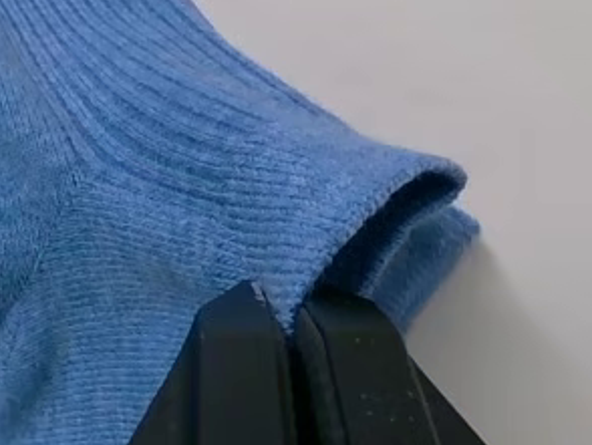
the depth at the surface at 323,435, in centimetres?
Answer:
6.9
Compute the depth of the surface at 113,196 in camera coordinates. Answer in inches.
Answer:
4.8
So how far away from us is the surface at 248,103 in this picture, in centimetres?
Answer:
12.3
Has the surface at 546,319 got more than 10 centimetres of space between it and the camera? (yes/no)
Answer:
Yes
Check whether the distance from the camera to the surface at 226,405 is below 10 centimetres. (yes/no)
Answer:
Yes
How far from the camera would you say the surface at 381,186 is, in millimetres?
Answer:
93
